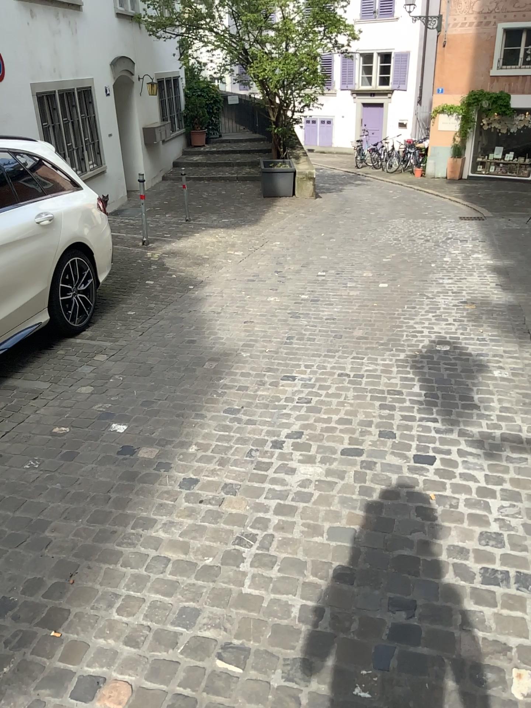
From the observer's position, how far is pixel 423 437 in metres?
2.95

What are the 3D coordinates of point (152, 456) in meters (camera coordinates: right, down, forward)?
(-0.55, 0.54, 2.88)

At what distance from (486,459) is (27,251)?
3.00m

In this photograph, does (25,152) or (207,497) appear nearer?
(207,497)

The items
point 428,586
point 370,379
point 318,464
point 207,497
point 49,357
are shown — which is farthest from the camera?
point 49,357

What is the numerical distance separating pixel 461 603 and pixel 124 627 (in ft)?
3.63

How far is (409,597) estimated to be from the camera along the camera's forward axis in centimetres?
198

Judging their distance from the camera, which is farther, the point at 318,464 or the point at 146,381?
the point at 146,381

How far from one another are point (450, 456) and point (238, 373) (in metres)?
1.49

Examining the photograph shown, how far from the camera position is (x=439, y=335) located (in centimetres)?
431

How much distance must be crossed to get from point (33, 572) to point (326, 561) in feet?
3.53

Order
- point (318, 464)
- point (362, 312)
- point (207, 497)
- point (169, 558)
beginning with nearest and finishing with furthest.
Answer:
point (169, 558), point (207, 497), point (318, 464), point (362, 312)

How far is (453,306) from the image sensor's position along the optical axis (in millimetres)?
4918

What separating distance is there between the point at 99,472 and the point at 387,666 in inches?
61.4

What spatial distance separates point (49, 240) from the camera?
403 centimetres

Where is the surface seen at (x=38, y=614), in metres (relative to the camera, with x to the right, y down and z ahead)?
(-0.75, 0.89, 1.96)

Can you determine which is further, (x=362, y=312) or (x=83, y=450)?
(x=362, y=312)

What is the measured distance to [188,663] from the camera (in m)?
1.75

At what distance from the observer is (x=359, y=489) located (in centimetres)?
256

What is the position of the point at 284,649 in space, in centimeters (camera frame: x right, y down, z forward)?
(6, 93, 179)

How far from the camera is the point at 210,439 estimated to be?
3016 millimetres

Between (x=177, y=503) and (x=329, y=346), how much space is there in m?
1.98

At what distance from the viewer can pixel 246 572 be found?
2.12m
